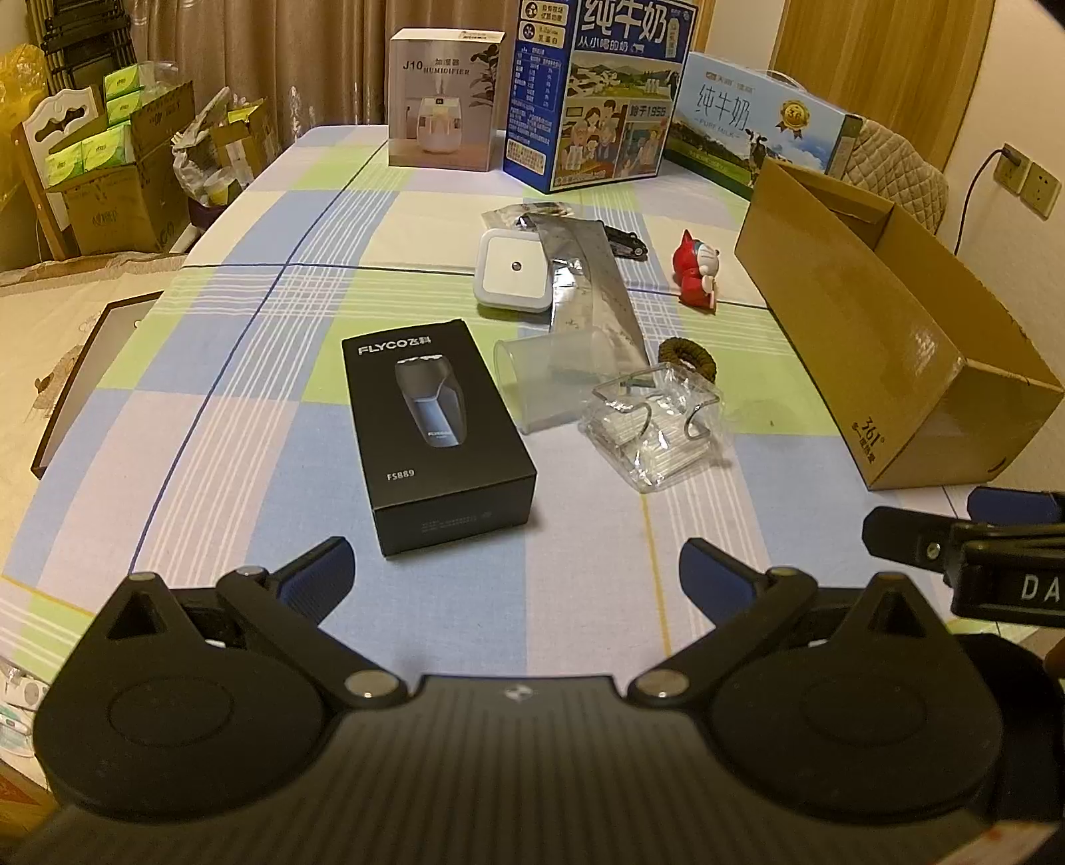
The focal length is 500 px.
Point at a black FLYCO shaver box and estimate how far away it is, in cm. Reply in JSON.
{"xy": [449, 470], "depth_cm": 23.0}
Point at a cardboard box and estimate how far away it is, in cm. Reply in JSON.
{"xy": [933, 386], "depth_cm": 23.9}
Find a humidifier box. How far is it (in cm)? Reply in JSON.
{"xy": [441, 73], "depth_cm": 48.6}
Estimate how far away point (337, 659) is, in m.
0.065
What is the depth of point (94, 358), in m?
0.534
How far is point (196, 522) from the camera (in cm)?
23.7
